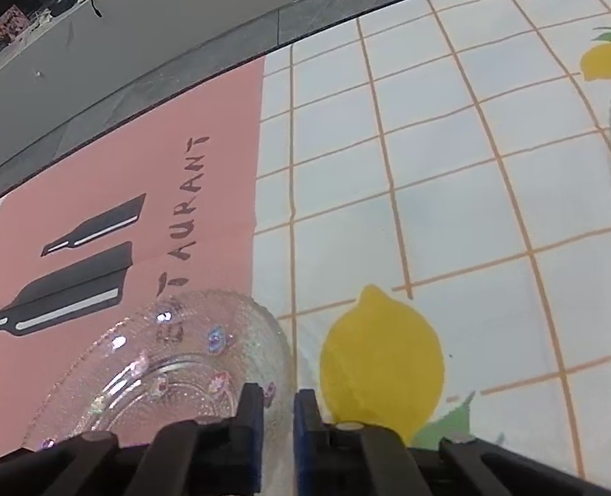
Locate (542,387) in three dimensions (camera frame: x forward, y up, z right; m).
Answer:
(0.157, -0.046, 0.081)

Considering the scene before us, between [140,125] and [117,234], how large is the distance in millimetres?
117

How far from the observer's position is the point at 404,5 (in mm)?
316

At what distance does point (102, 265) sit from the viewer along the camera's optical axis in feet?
0.997

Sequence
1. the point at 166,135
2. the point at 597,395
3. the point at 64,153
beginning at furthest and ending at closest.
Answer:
1. the point at 64,153
2. the point at 166,135
3. the point at 597,395

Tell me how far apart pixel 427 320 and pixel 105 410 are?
0.437 feet

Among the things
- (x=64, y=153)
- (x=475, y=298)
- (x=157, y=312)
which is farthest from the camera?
(x=64, y=153)

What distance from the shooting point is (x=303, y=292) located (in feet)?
0.735

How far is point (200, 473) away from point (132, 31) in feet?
4.914

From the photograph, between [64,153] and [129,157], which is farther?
[64,153]

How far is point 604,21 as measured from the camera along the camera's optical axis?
23.2 centimetres

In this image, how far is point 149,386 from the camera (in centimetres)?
19.1

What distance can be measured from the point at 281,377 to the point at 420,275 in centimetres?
7.3

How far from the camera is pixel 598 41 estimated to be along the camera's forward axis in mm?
226

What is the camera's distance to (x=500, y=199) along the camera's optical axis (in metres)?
0.204

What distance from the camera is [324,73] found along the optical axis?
31.0 cm

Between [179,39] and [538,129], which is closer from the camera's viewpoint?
[538,129]

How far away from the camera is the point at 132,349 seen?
0.202 meters

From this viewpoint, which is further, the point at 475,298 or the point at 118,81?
the point at 118,81

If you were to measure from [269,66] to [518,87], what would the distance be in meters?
0.178

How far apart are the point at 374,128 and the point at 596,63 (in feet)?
0.408

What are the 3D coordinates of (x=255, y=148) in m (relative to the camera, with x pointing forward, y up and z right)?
(0.297, 0.058, -0.029)

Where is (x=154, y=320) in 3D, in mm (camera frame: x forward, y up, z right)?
(205, -30, -62)
